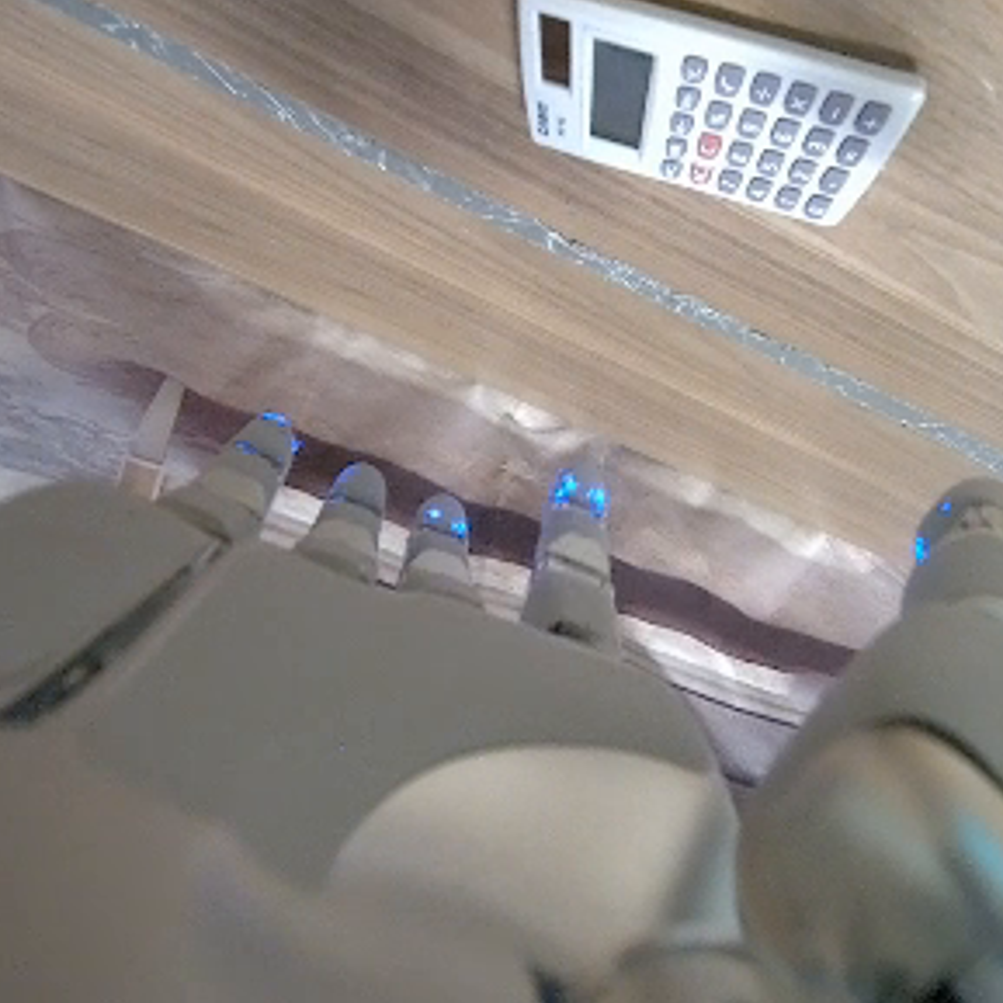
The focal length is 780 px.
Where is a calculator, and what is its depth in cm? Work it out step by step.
Position in the image: (688, 102)
Endpoints: (521, 56), (886, 155)
Size in pixels = √((886 - 521)² + (155 - 56)²) = 378 px
Actual size ≈ 8.5 cm
Distance from the camera = focal length × actual size / size in pixels = 780 × 8.5 / 378 = 17.5 cm
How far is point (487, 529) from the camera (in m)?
0.53
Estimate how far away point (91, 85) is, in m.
0.30
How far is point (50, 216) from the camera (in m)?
0.47
